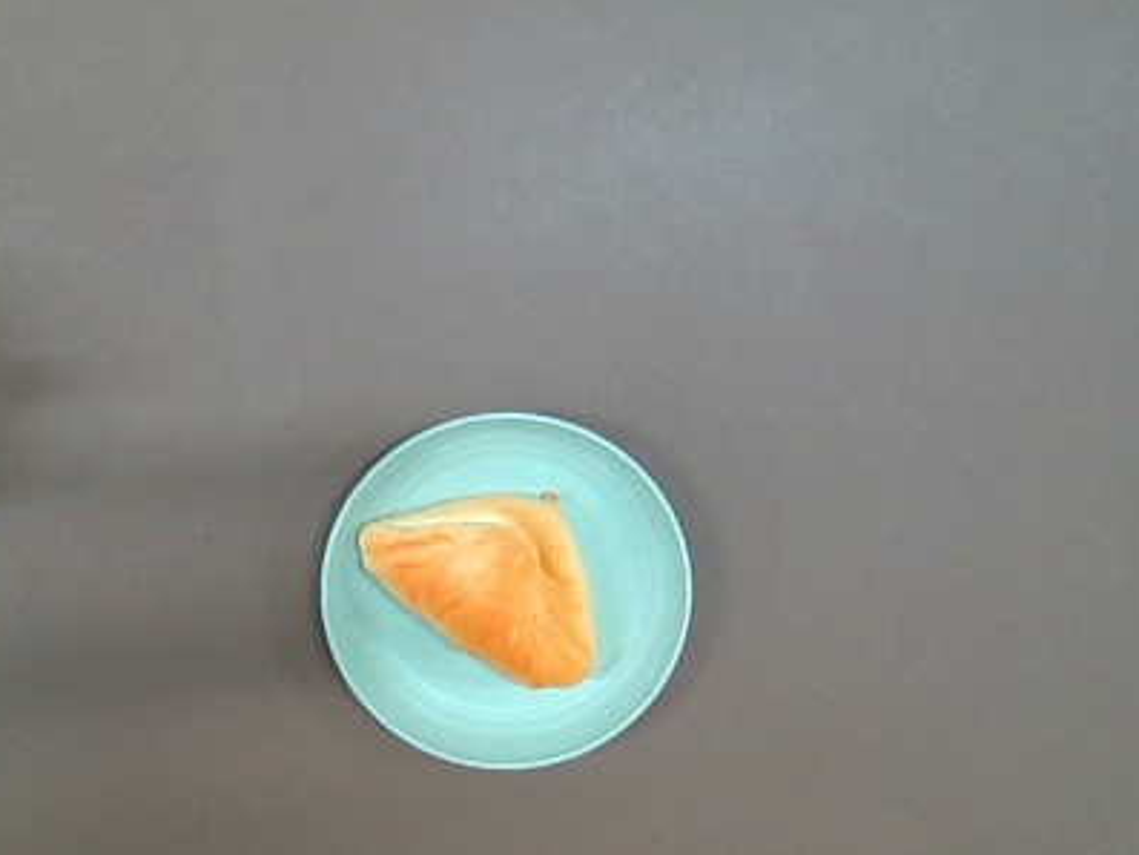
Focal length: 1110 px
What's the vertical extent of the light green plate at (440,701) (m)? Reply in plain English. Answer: The light green plate at (440,701) stands 0.022 meters high.
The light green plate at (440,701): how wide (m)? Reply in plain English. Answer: The true width of the light green plate at (440,701) is 0.198 meters.
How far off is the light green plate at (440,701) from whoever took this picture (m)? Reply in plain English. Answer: Relative to the camera, the light green plate at (440,701) sits at a depth of 0.615 meters.
